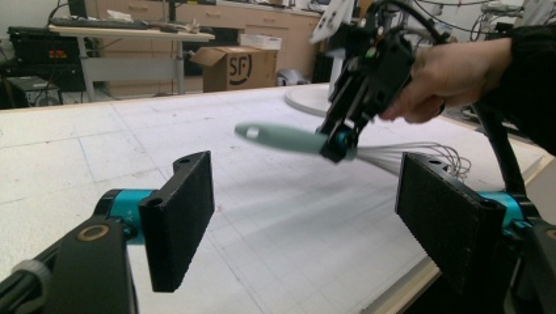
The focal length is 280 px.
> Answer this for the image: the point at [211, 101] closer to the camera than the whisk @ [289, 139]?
No
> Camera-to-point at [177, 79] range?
Roughly 200 cm
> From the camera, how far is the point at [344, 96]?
Roughly 31 cm
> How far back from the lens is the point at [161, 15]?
Roughly 202 cm
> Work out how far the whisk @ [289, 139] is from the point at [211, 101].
Roughly 36 cm
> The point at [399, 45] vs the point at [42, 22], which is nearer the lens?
The point at [399, 45]
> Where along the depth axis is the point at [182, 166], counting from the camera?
Roughly 9 cm
